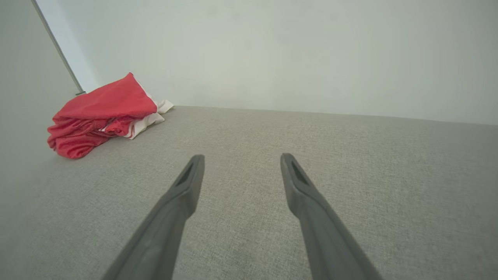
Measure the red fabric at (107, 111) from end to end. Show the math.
Actual span ~ 21.9 cm
Edge pixels: (48, 142), (144, 93)
Span in pixels = sqrt((144 - 48)**2 + (142 - 93)**2) = 108 px
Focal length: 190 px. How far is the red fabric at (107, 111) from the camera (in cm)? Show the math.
Depth = focal length * actual span / span in pixels = 190 * 21.9 / 108 = 38.5 cm
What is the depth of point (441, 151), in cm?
23.8
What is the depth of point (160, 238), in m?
0.063
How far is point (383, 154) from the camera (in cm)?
24.4
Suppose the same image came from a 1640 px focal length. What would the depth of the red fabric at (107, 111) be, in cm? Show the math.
Depth = focal length * actual span / span in pixels = 1640 * 21.9 / 108 = 332.6 cm
